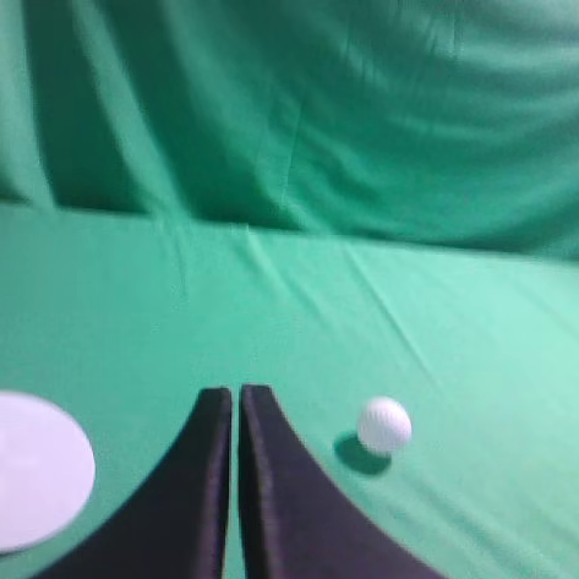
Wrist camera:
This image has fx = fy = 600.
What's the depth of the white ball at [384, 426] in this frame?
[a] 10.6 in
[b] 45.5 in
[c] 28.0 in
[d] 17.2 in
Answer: d
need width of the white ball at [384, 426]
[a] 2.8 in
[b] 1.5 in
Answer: b
